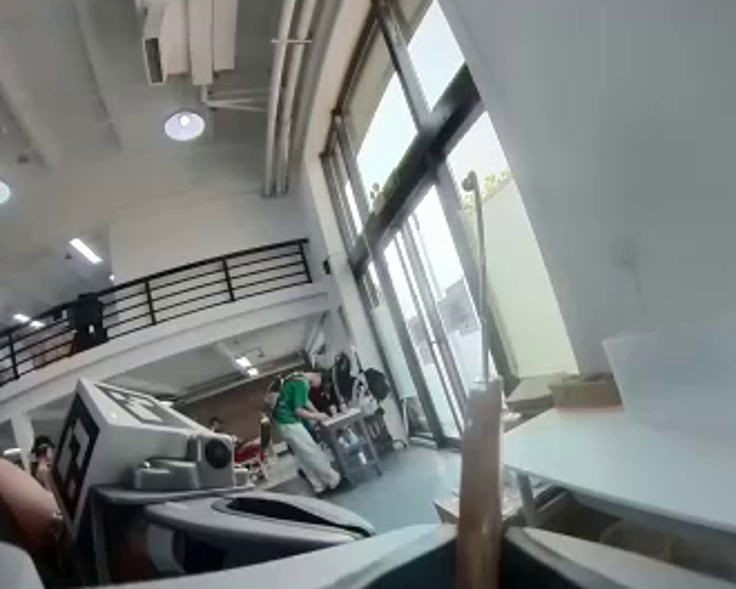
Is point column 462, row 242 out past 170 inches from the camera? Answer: no
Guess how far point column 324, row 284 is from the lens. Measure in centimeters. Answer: Somewhere near 565 centimeters.
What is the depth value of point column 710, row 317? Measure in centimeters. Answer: Its depth is about 70 centimeters.
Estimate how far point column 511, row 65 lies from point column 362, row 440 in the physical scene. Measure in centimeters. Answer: Approximately 363 centimeters.
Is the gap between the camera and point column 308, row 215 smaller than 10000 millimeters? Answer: yes
